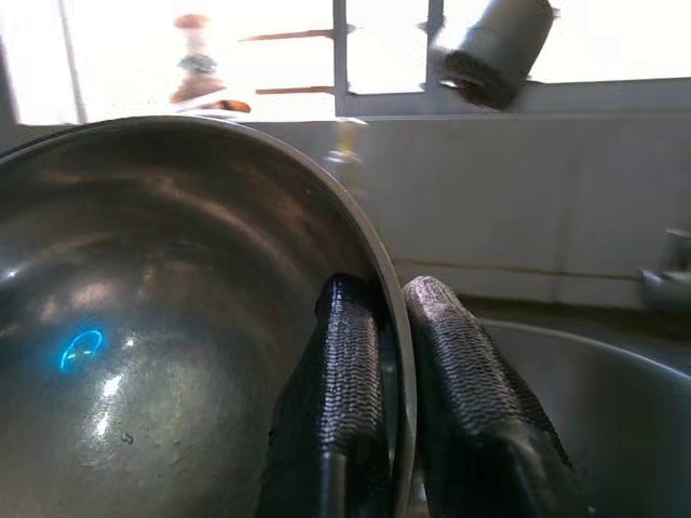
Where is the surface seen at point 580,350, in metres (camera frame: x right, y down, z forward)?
(0.210, 0.086, 0.390)

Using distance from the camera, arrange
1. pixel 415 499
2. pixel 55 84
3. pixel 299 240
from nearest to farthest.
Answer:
pixel 415 499 < pixel 299 240 < pixel 55 84

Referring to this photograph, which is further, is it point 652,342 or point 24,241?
point 652,342

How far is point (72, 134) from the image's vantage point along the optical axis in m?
0.12

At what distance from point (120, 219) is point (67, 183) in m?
0.02

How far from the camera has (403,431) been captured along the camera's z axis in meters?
0.07

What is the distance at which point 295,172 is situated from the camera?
10.4 cm

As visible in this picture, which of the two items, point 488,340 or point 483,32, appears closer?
point 488,340

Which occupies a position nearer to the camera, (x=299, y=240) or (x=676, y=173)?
(x=299, y=240)

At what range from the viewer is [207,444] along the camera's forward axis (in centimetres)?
11.6

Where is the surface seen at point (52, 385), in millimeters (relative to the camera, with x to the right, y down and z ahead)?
(-86, 39, 127)

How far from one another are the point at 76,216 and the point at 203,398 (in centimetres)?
7.1

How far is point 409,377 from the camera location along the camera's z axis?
72 millimetres

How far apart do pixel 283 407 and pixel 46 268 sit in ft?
0.37

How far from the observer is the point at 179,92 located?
2.618 ft

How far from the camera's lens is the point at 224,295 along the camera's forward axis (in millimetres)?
133

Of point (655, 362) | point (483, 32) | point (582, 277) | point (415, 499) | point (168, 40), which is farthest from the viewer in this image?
point (168, 40)

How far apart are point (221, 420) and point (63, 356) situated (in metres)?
0.06

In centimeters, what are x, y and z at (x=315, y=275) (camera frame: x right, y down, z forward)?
(-0.8, 0.6, 11.8)

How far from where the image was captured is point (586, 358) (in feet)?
1.27

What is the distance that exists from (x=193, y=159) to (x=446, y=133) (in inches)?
14.39

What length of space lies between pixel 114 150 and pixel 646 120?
1.444 ft

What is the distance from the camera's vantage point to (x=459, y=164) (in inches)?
17.62
